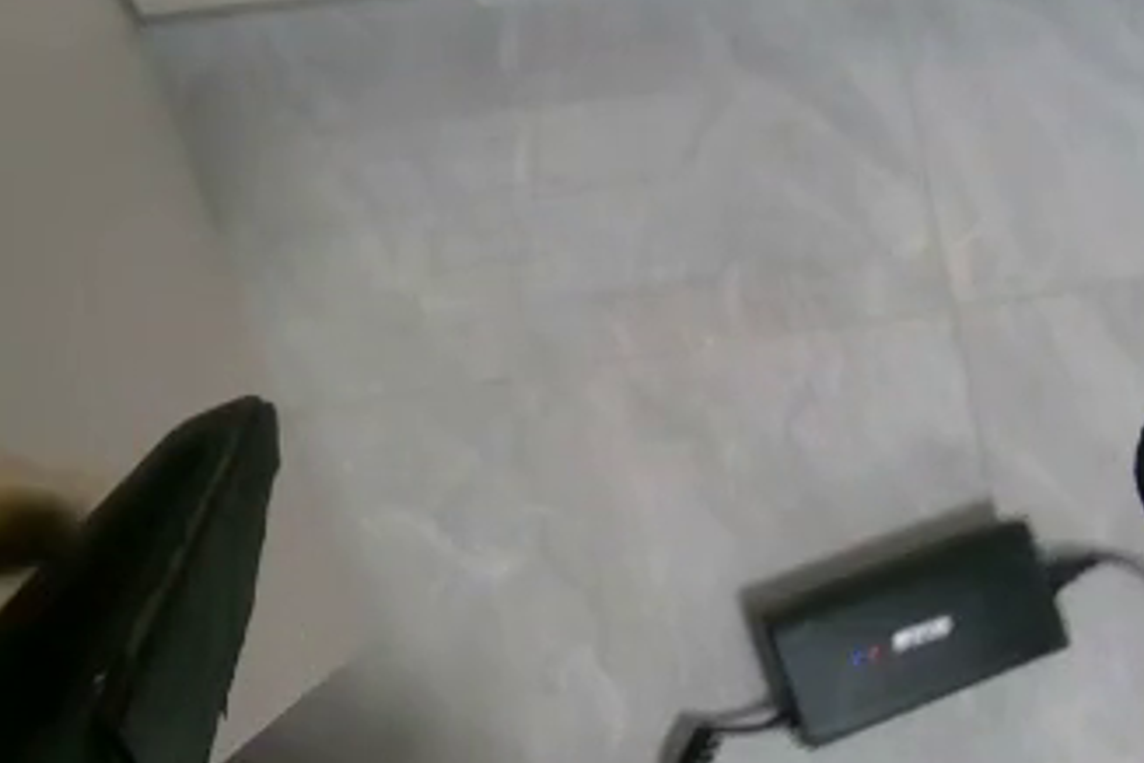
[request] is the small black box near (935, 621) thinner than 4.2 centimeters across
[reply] no
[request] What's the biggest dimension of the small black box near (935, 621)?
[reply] 20.3 centimeters
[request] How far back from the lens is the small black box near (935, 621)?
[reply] 76.4 centimeters
